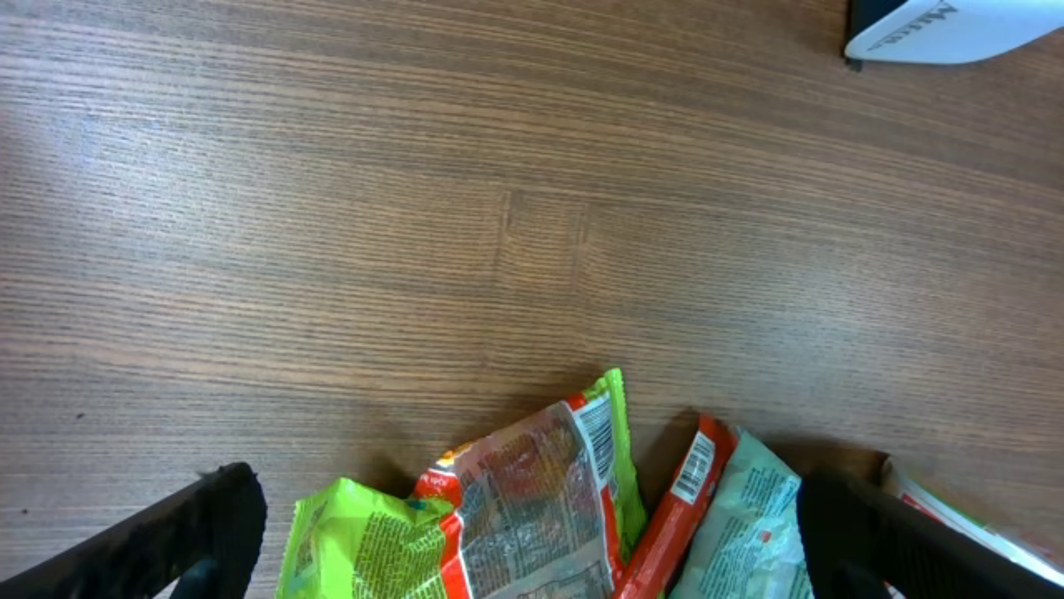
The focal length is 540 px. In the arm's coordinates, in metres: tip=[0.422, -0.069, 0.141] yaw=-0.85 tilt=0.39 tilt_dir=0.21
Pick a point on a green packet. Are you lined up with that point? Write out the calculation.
Green packet: at (519, 523)
Spot straight below the gripper: (465, 335)
Gap right in the picture ≈ 0.019 m
Gap up in the picture ≈ -0.071 m
Picture right, in the arm's axes = (cos(yaw), sin(yaw)) = (cos(-0.85), sin(-0.85)) = (0.660, -0.751)
Picture up, in the arm's axes = (-sin(yaw), cos(yaw)) = (0.751, 0.660)
Move = gap right · picture right + gap up · picture up = 0.019 · (0.660, -0.751) + (-0.071) · (0.751, 0.660) = (-0.041, -0.061) m
Target = tip + move = (0.422, -0.069) + (-0.041, -0.061) = (0.381, -0.130) m
Distance to move = √((-0.041)² + (-0.061)²) = 0.073 m
Lined up (within 0.02 m)? 0.073 ≥ 0.02, so no
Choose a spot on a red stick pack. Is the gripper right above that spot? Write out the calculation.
Red stick pack: at (685, 501)
Spot straight below the gripper: (465, 335)
Gap right in the picture ≈ 0.102 m
Gap up in the picture ≈ -0.081 m
Picture right, in the arm's axes = (cos(yaw), sin(yaw)) = (cos(-0.85), sin(-0.85)) = (0.660, -0.751)
Picture up, in the arm's axes = (-sin(yaw), cos(yaw)) = (0.751, 0.660)
Move = gap right · picture right + gap up · picture up = 0.102 · (0.660, -0.751) + (-0.081) · (0.751, 0.660) = (0.006, -0.130) m
Target = tip + move = (0.422, -0.069) + (0.006, -0.130) = (0.428, -0.199) m
Distance to move = √(0.006² + (-0.130)²) = 0.130 m
Lined up (within 0.02 m)? 0.130 ≥ 0.02, so no
